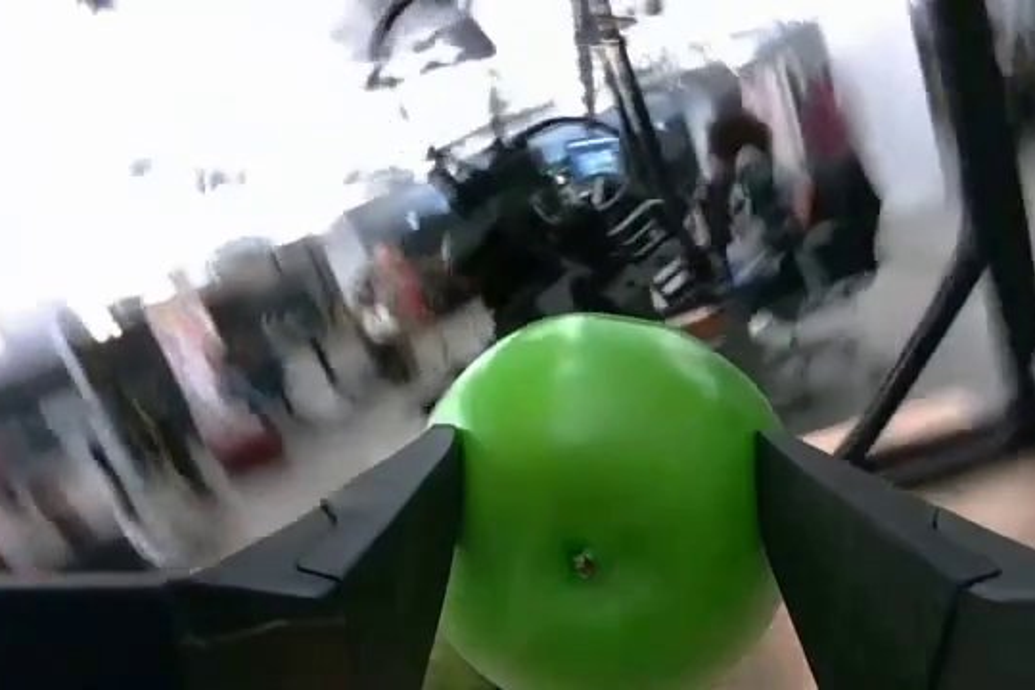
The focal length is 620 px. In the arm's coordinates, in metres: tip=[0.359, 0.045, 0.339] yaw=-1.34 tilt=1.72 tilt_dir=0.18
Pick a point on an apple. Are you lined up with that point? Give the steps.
Apple: at (604, 503)
Spot straight below the gripper: (619, 458)
Error right in the picture ≈ -0.003 m
Error up in the picture ≈ -0.019 m
Picture right, in the arm's axes = (cos(yaw), sin(yaw)) = (cos(-1.34), sin(-1.34)) = (0.229, -0.973)
Picture up, in the arm's axes = (-sin(yaw), cos(yaw)) = (0.973, 0.229)
Move = error right * picture right + error up * picture up = -0.003 * (0.229, -0.973) + (-0.019) * (0.973, 0.229) = (-0.019, -0.001) m
Target = tip + move = (0.359, 0.045) + (-0.019, -0.001) = (0.340, 0.044) m
Length of the move = sqrt((-0.019)^2 + (-0.001)^2) = 0.019 m
Lined up (within 0.02 m)? 0.019 < 0.02, so yes
